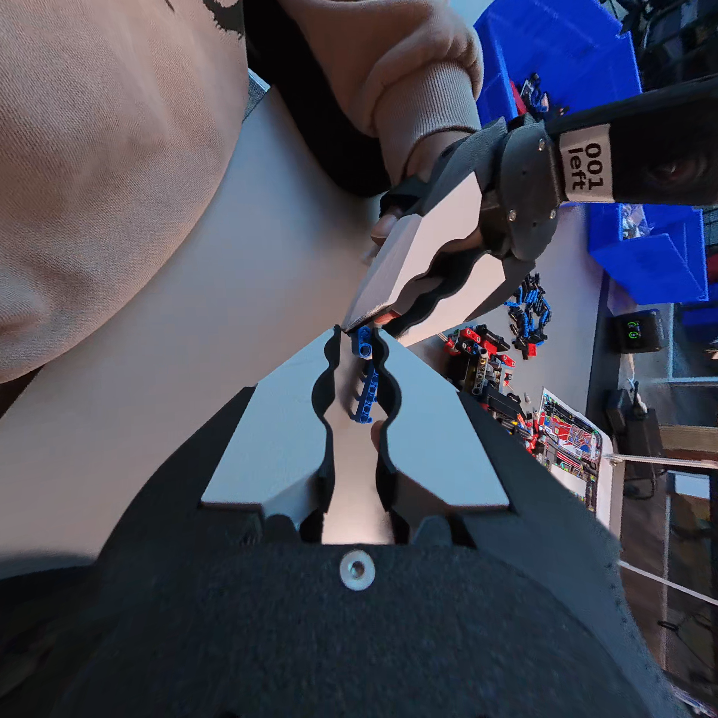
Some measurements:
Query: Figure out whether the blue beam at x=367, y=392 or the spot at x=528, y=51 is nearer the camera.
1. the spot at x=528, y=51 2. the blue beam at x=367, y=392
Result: 2.
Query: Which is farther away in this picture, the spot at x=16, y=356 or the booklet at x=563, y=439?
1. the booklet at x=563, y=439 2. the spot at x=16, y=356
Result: 1.
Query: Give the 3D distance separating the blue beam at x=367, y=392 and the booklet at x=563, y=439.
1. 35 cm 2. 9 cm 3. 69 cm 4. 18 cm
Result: 1.
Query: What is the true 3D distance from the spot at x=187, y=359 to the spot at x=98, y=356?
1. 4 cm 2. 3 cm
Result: 1.
